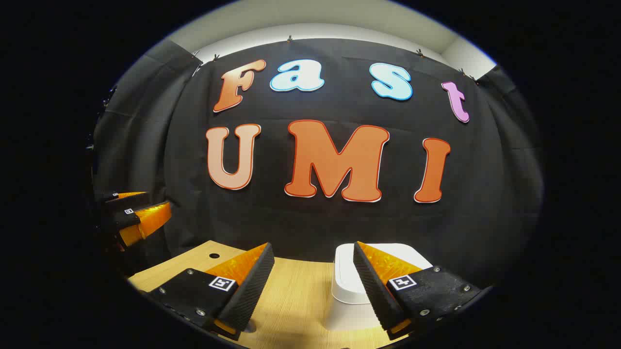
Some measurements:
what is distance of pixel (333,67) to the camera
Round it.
52 centimetres or so.

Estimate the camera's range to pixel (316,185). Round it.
It's roughly 58 centimetres from the lens.

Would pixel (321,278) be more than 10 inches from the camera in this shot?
Yes

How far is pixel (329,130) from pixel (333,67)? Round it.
That's roughly 36 centimetres.

